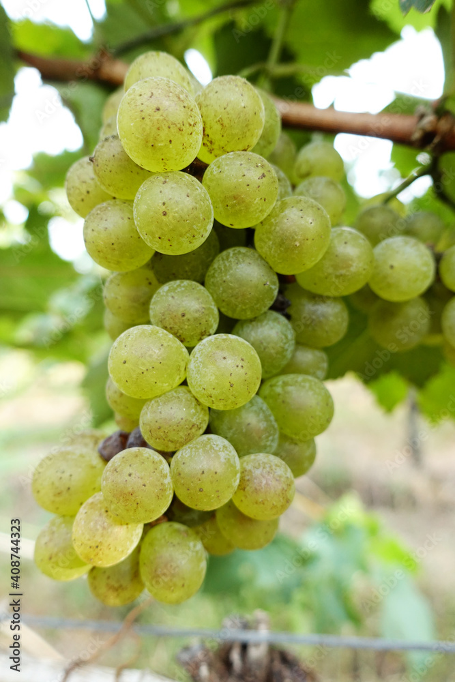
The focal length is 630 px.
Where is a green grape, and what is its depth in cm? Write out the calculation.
Location: (159, 125)
Edges: (142, 80), (176, 170)
Apparent size = √((176 - 142)² + (170 - 80)²) = 96 px
Real size ≈ 1.8 cm
Distance from the camera = focal length × real size / apparent size = 630 × 1.8 / 96 = 11.8 cm
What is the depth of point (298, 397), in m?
0.133
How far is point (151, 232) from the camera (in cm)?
12.0
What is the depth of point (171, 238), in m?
0.120
